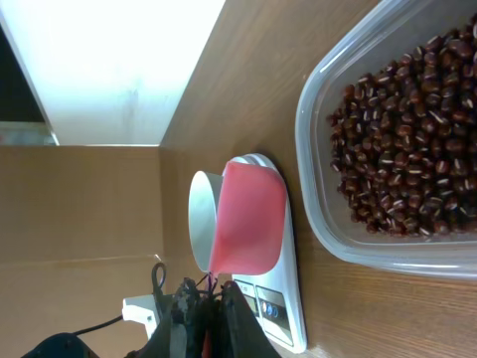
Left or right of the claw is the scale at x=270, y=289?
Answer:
right
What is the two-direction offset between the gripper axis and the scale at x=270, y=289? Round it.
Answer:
2 inches to the right and 7 inches down
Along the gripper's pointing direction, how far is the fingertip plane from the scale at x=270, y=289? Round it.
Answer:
8 inches
